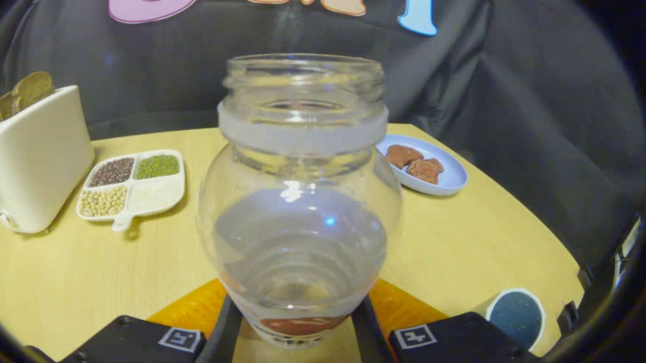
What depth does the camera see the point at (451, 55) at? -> I'd say 0.707 meters.
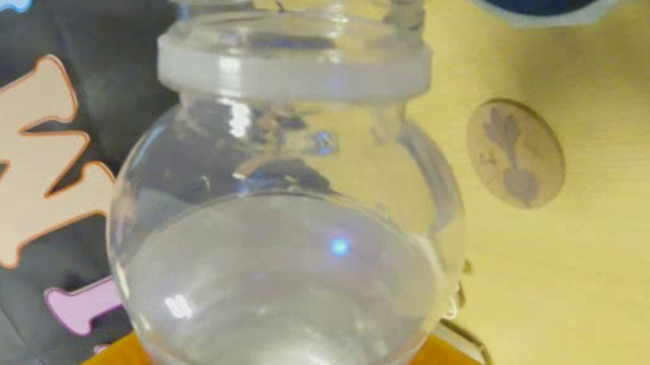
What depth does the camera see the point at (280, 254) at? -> I'd say 0.063 meters.
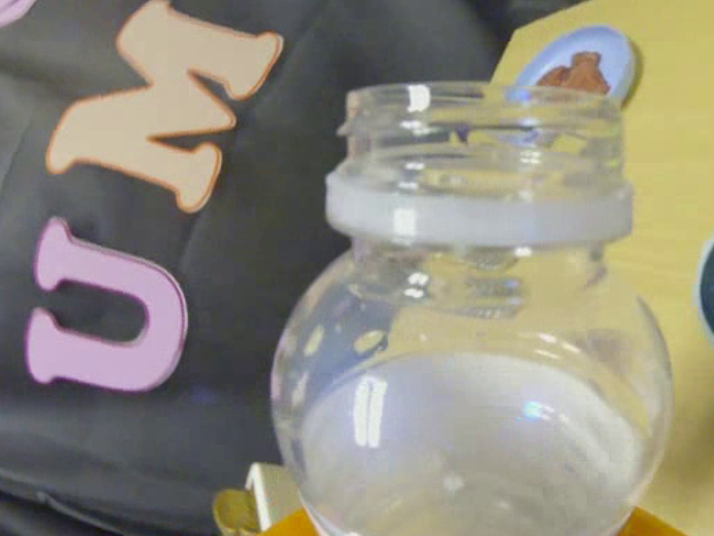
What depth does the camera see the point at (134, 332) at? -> I'd say 0.694 meters.
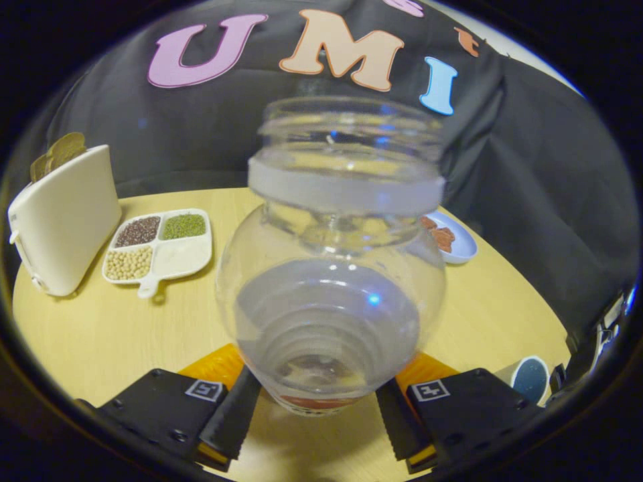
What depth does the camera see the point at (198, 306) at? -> I'd say 0.168 meters.
